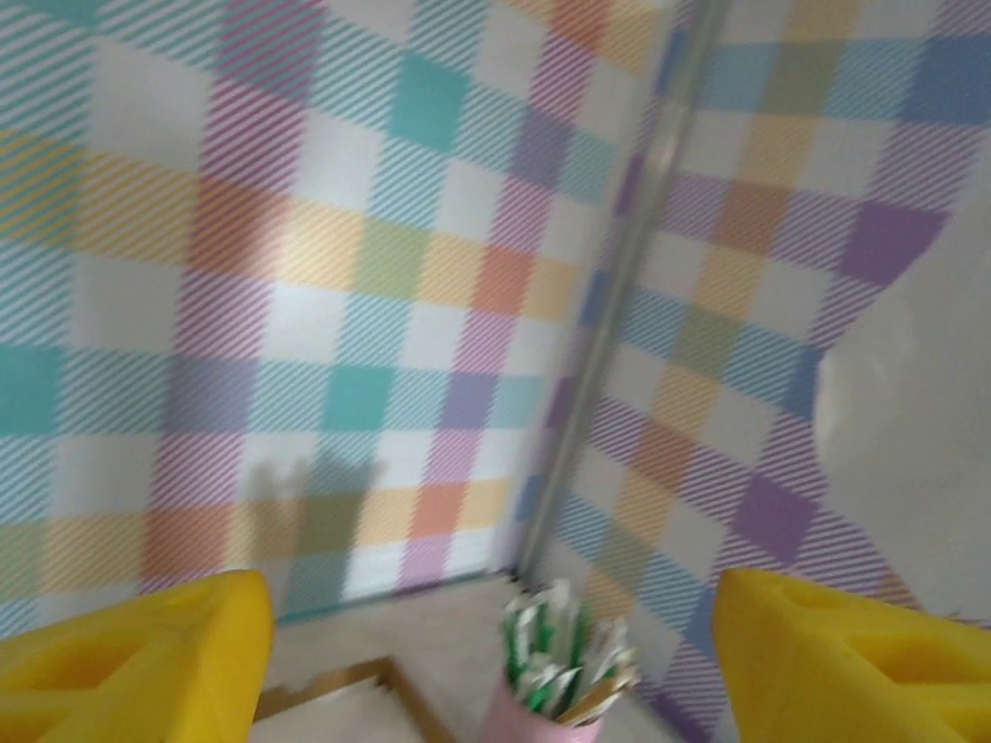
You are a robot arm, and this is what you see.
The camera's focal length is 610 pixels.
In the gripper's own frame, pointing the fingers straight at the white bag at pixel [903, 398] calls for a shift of 13.7 cm to the right and 2.2 cm down.
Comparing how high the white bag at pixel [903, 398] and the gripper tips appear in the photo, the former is higher.
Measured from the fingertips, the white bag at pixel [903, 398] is 17.5 cm away.
